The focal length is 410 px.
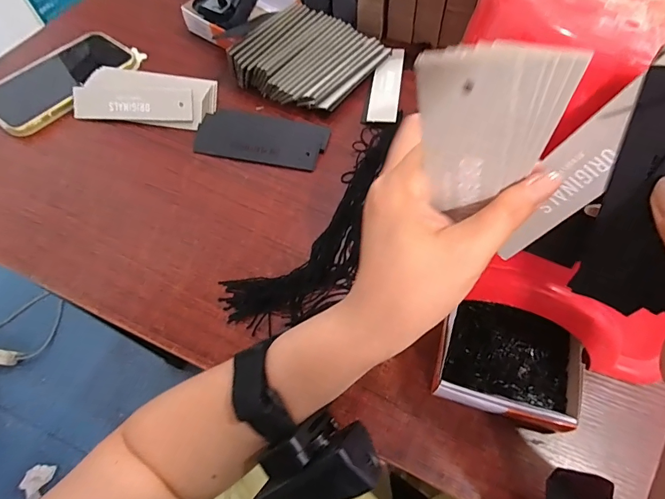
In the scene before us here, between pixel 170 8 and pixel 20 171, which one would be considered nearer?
pixel 20 171

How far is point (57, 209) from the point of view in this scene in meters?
0.388

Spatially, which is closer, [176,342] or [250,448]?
[250,448]

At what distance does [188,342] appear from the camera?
337 millimetres

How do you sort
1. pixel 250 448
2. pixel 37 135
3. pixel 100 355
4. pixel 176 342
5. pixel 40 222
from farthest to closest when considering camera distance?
pixel 100 355 > pixel 37 135 > pixel 40 222 > pixel 176 342 > pixel 250 448

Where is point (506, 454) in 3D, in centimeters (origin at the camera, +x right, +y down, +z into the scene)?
(12.5, 14.7, 28.5)

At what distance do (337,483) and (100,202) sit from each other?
0.331 m

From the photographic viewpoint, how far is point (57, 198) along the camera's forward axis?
1.295 ft

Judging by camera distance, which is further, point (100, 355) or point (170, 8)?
point (100, 355)

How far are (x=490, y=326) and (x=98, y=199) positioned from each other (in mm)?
372

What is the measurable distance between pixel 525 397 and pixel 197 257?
0.293 metres

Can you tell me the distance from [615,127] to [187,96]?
39.7cm

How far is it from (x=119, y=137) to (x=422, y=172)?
0.381 m

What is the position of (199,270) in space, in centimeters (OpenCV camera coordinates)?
(-11.5, 1.8, 36.5)

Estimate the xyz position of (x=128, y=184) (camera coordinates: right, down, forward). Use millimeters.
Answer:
(-196, -63, 408)

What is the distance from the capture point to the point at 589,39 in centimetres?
16.7

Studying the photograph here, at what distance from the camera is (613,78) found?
163mm

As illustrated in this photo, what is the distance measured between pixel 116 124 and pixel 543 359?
47.3 cm

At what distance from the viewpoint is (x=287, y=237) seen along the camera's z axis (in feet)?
1.251

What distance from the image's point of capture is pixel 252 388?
8.67 inches

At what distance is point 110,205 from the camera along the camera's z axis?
39.7 cm

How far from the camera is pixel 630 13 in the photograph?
0.579ft

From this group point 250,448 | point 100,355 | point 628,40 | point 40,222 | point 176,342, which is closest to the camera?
point 628,40
